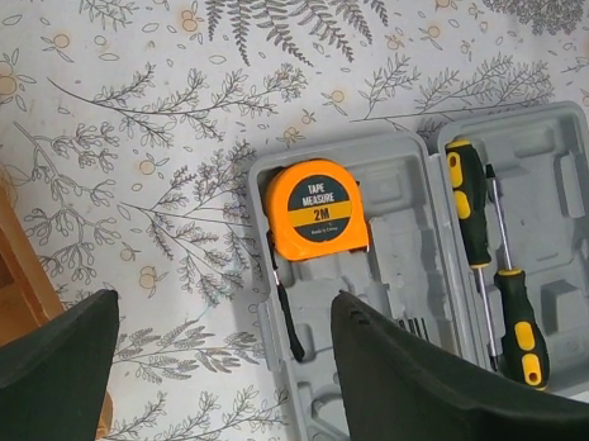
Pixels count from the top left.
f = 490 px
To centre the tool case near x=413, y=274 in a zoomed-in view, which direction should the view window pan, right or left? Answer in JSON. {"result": "right"}
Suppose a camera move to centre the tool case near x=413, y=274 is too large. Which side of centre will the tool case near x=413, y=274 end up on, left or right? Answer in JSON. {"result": "left"}
